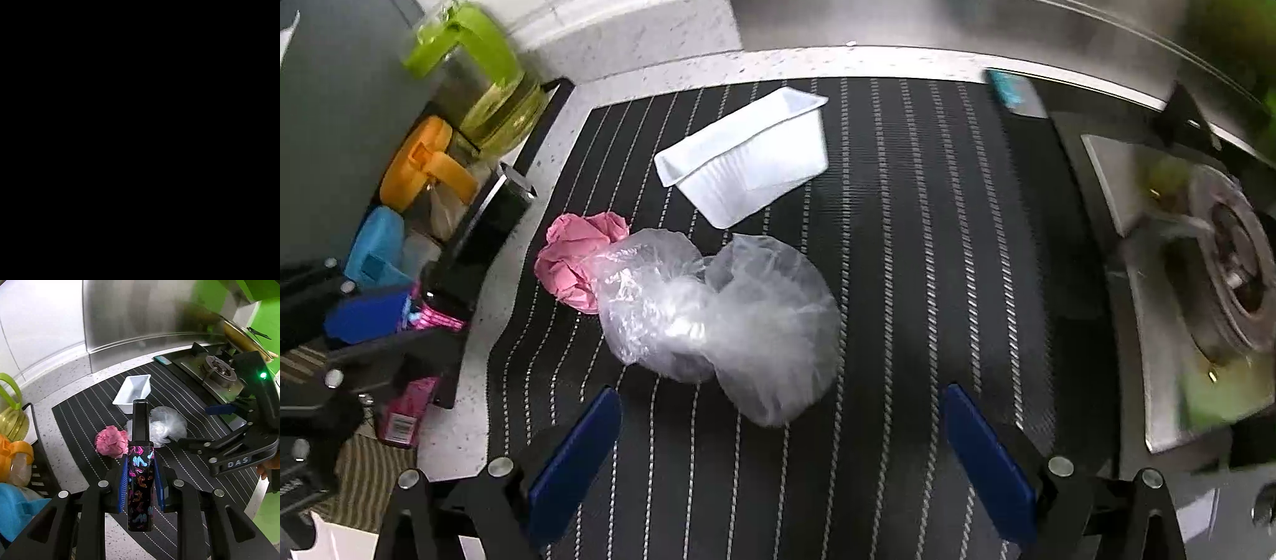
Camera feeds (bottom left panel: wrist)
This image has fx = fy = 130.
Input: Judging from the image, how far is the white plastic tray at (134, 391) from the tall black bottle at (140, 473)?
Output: 0.202 m.
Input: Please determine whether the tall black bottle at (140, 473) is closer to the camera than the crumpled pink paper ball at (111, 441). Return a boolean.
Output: True
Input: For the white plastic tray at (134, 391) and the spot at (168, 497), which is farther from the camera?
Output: The white plastic tray at (134, 391).
